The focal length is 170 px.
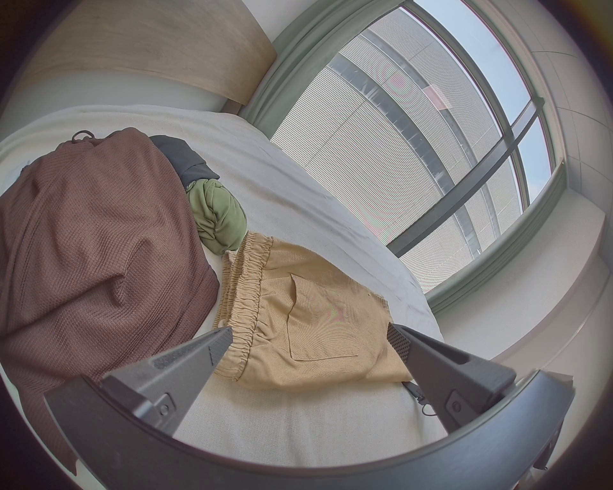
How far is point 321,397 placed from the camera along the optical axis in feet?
0.553

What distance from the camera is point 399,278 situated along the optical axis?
0.872m

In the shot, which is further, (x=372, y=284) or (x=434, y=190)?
(x=434, y=190)

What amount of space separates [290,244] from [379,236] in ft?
4.467

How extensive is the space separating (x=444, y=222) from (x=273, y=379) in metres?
1.641

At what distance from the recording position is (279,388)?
0.125 metres

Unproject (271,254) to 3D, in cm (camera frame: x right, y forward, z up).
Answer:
(-4.2, 19.7, -1.0)

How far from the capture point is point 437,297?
1.420 metres

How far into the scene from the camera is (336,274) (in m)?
0.317

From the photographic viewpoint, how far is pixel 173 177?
0.176 meters

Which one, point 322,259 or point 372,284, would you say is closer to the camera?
point 322,259

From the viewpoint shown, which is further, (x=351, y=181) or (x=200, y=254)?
(x=351, y=181)

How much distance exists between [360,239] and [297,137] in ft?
2.692

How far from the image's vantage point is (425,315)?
80.6 centimetres

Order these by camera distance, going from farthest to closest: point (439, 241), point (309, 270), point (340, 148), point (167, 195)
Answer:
point (439, 241) → point (340, 148) → point (309, 270) → point (167, 195)

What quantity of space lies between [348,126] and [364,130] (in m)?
0.117

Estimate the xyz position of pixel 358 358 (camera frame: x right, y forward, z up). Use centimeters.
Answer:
(7.5, 20.6, -16.4)

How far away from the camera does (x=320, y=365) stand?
0.165m

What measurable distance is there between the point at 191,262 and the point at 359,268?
1.553 ft

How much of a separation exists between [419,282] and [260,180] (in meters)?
1.768

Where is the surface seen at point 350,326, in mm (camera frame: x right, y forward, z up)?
(74, 257, -136)

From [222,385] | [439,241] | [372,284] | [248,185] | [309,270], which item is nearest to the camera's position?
[222,385]

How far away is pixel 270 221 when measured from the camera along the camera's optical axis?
1.178 ft
